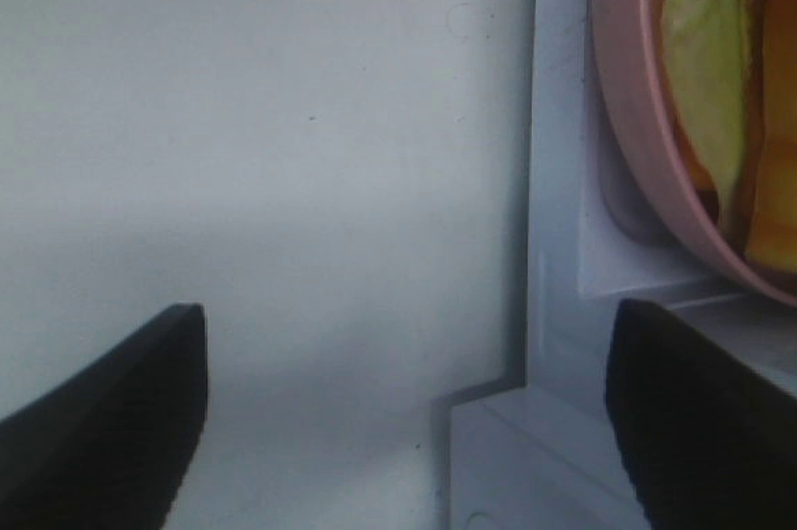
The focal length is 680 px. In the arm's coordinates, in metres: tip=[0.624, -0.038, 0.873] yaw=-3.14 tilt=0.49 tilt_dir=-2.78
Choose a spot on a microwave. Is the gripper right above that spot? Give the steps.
Microwave: pixel (536, 455)
Where the gripper would land: (236, 202)
Offset right in the picture ≈ 0.072 m
Offset up in the picture ≈ -0.071 m
Picture right, in the arm's axes = (cos(yaw), sin(yaw)) = (cos(-3.14), sin(-3.14)) = (-1.000, -0.002)
Picture up, in the arm's axes = (-sin(yaw), cos(yaw)) = (0.002, -1.000)
Move = offset right * picture right + offset up * picture up = 0.072 * (-1.000, -0.002) + (-0.071) * (0.002, -1.000) = (-0.072, 0.071) m
New position = tip + move = (0.624, -0.038) + (-0.072, 0.071) = (0.552, 0.033) m
Distance to move = sqrt((-0.072)^2 + 0.071^2) = 0.101 m
Lined up (within 0.02 m)? 0.101 >= 0.02, so no
